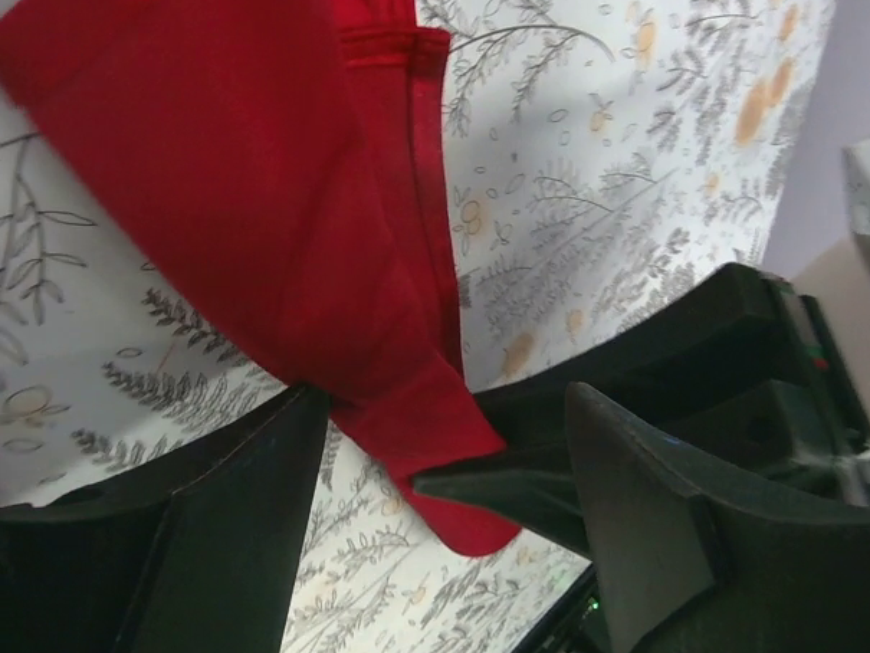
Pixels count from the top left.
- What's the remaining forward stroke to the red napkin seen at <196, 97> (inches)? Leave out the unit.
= 0.9
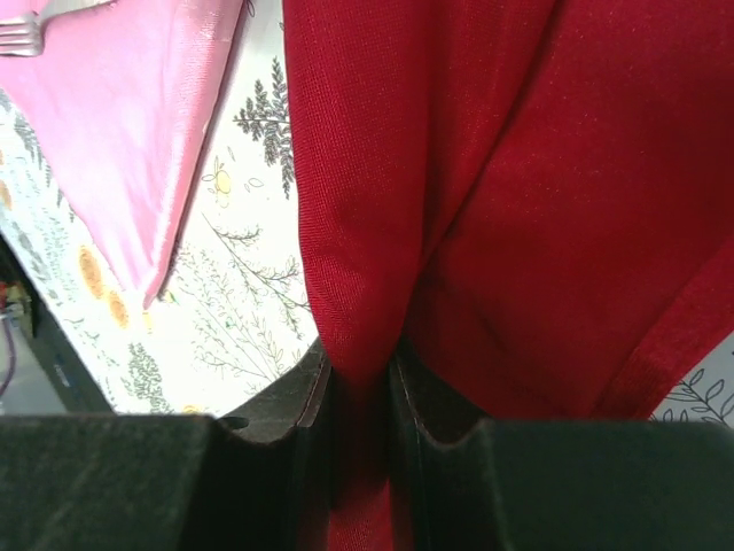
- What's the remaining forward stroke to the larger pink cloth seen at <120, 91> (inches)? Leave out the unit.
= 5.0
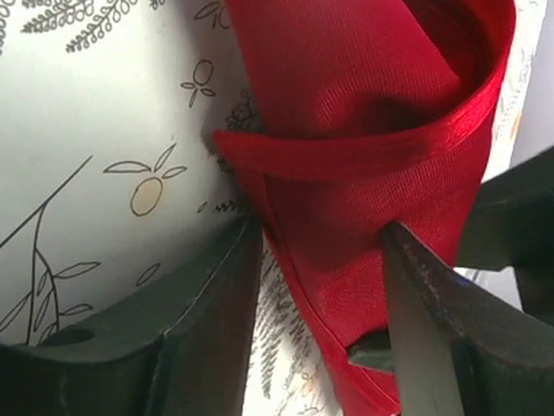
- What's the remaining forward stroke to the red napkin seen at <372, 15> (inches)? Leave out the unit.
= 0.7
